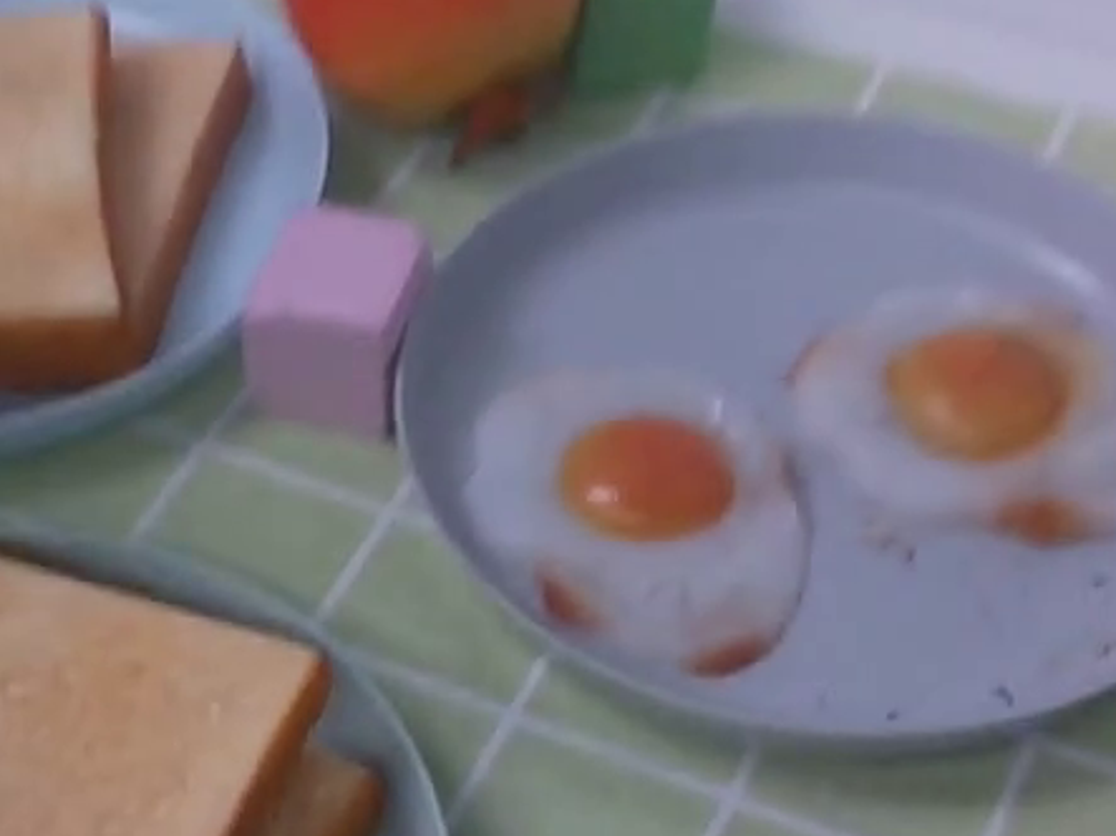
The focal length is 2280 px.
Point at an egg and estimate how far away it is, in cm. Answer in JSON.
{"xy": [628, 477], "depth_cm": 49.6}
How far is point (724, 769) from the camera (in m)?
0.459
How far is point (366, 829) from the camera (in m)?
0.439
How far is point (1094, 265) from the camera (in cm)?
53.1
